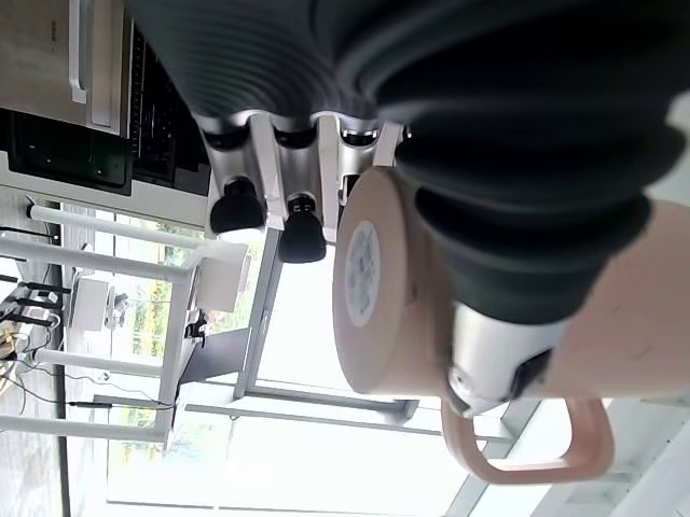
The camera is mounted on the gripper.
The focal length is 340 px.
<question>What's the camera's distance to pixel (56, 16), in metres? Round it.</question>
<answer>0.55 metres</answer>
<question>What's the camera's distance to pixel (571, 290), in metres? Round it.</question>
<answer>0.06 metres</answer>
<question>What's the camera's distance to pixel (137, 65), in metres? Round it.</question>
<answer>0.62 metres</answer>
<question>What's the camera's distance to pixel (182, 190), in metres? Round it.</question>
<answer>0.96 metres</answer>
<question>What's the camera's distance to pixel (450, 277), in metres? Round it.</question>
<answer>0.08 metres</answer>
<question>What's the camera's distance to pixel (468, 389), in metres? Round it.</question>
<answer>0.09 metres</answer>
